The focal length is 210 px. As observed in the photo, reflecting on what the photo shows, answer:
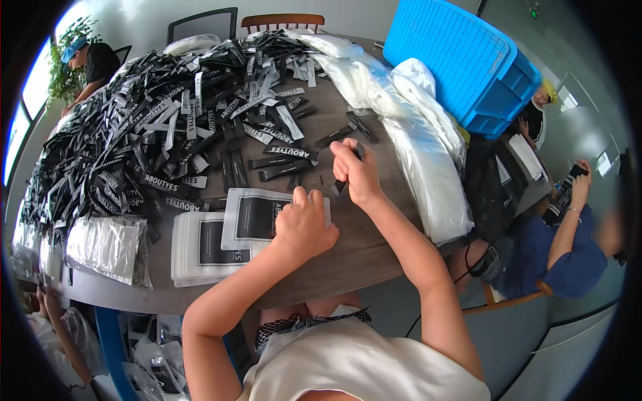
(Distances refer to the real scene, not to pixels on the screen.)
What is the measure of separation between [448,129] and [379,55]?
0.76m

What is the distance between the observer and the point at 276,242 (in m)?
0.27

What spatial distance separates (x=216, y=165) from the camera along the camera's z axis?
15.51 inches

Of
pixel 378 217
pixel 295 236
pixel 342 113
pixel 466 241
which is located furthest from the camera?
pixel 342 113

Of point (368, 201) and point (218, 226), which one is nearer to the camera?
point (368, 201)

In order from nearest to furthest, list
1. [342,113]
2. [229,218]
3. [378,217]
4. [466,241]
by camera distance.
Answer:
[378,217], [229,218], [466,241], [342,113]

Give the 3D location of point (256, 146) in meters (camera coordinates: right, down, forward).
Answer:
(-0.145, -0.123, 0.440)

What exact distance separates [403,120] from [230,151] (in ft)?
1.29

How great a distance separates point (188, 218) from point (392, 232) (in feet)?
1.20

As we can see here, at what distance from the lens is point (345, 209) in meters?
0.40

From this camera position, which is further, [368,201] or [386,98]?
[386,98]

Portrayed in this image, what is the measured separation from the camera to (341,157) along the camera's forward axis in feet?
0.96

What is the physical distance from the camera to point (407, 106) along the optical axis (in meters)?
0.43

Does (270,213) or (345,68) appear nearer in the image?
(270,213)

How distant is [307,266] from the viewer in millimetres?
335

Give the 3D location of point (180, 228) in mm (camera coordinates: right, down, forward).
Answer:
(-262, 51, 317)

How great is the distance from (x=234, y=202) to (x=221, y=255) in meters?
0.10

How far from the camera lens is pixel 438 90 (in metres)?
0.56

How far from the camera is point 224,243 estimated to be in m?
0.32

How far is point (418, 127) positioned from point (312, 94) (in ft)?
1.07

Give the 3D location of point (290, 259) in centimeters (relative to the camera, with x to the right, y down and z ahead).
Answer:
(-4.0, 7.8, 26.3)

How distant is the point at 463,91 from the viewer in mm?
456

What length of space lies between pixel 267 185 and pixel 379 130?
0.33m
